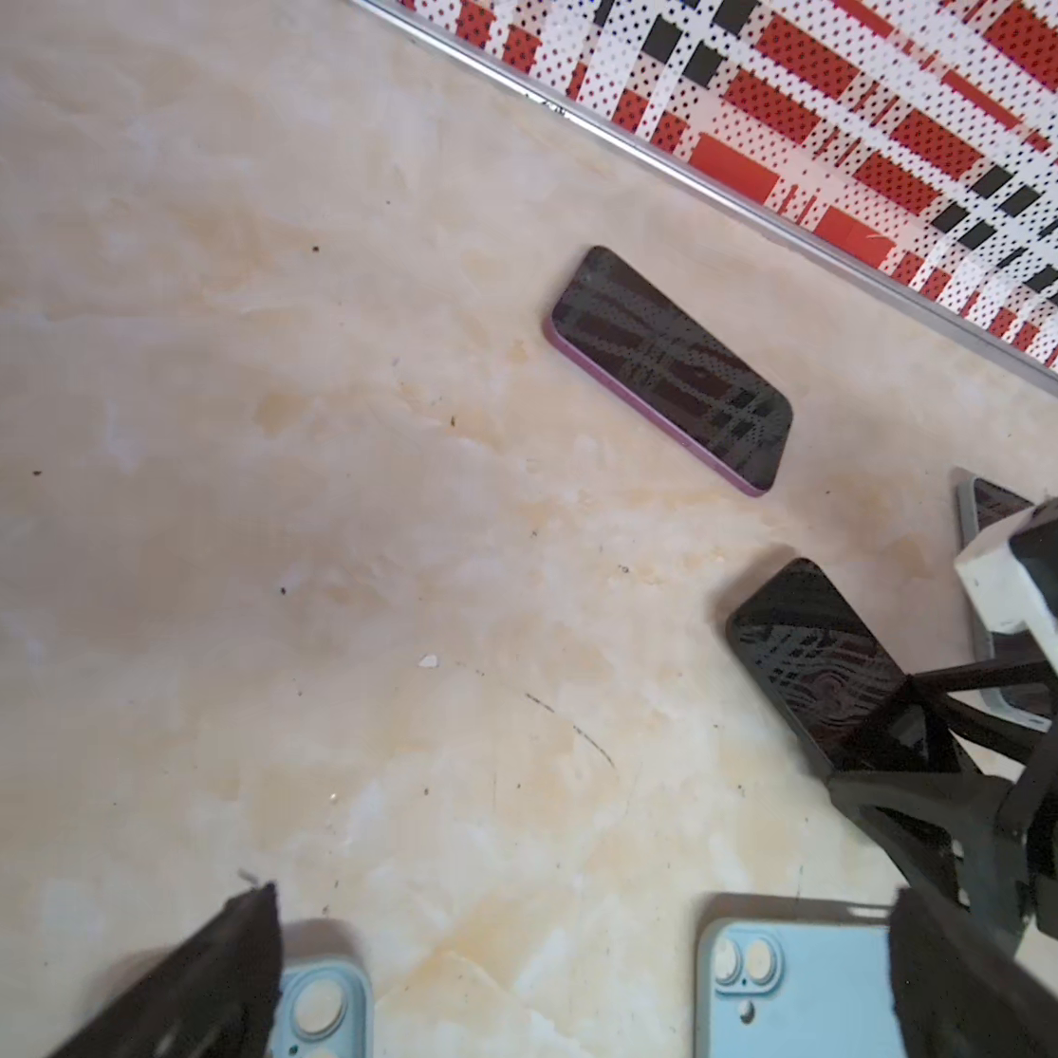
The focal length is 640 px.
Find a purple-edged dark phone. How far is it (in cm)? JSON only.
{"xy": [669, 371], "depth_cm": 34.2}
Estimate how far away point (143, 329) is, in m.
0.24
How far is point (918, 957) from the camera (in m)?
0.09
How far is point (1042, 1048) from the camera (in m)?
0.07
